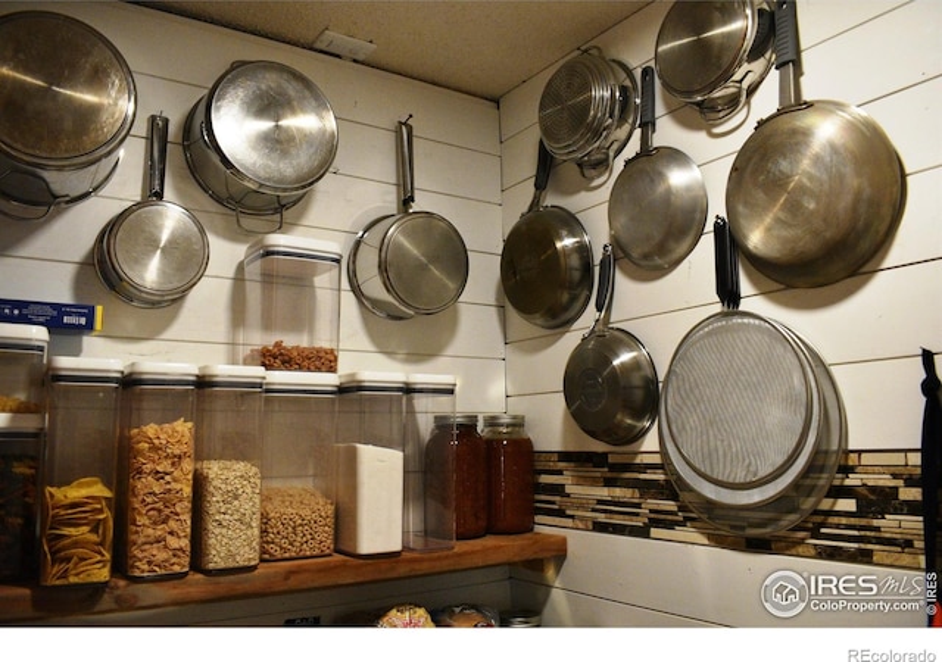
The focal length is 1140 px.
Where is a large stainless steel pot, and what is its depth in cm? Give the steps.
Location: (408, 255)
Endpoints: (406, 318), (408, 124)
Size in the image = sqrt((408 - 406)**2 + (318 - 124)**2) = 194 px
Physical size ~ 34.1 cm
Distance = focal length * physical size / size in the image = 1140 * 34.1 / 194 = 200.4 cm
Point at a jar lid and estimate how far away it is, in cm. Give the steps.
Location: (292, 247)
Endpoints: (246, 247), (340, 252)
Size in the image = sqrt((340 - 246)**2 + (252 - 247)**2) = 94 px
Physical size ~ 15.0 cm
Distance = focal length * physical size / size in the image = 1140 * 15.0 / 94 = 181.9 cm
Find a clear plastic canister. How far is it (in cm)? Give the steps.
Location: (78, 471)
Endpoints: (72, 583), (84, 359)
Size in the image = sqrt((84 - 72)**2 + (583 - 359)**2) = 224 px
Physical size ~ 30.3 cm
Distance = focal length * physical size / size in the image = 1140 * 30.3 / 224 = 154.2 cm
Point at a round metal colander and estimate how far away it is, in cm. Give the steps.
Location: (589, 111)
Endpoints: (583, 174), (596, 49)
Size in the image = sqrt((596 - 583)**2 + (174 - 49)**2) = 126 px
Physical size ~ 21.2 cm
Distance = focal length * physical size / size in the image = 1140 * 21.2 / 126 = 191.8 cm
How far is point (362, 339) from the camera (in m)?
2.010
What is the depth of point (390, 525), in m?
1.729
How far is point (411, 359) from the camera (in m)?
2.061
